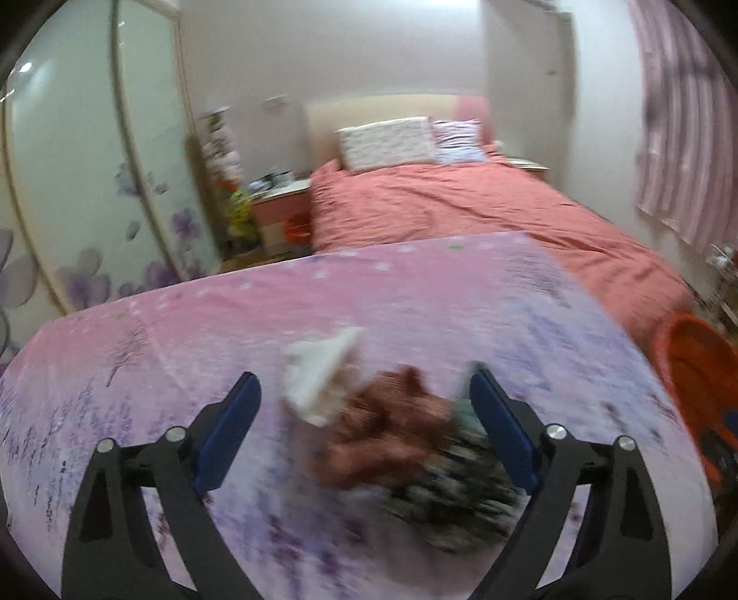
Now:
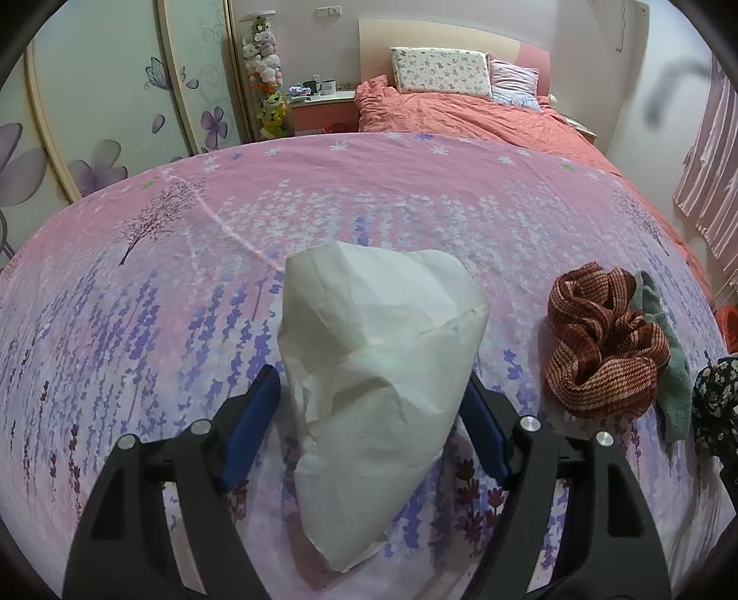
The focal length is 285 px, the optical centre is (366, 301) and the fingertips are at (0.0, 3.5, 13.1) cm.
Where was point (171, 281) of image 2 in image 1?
[138, 403]
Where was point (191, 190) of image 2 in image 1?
[148, 329]
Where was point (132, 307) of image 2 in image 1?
[117, 418]
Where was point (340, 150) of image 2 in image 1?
[246, 289]
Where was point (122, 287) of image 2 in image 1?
[109, 403]
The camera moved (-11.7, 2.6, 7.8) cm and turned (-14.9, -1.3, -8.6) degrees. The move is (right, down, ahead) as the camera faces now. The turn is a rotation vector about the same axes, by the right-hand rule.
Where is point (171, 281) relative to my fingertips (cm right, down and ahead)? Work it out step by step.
In image 1: (138, 403)
Lens distortion: too large to triangulate
Depth ≈ 16.1 cm
Right of the camera ≈ -13.3 cm
Down from the camera ≈ -1.4 cm
Offset = (right, down, depth) - fingertips = (-13.3, -1.4, 16.1) - (0.0, 3.5, 13.1) = (-13.3, -4.9, 3.0) cm
Would the fingertips close on that exact spot? no
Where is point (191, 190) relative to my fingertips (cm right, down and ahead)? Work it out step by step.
In image 1: (148, 329)
Lens distortion: too large to triangulate
Depth ≈ 23.7 cm
Right of the camera ≈ -18.2 cm
Down from the camera ≈ -11.5 cm
Offset = (right, down, depth) - fingertips = (-18.2, -11.5, 23.7) - (0.0, 3.5, 13.1) = (-18.2, -15.0, 10.6) cm
Would the fingertips close on that exact spot? no
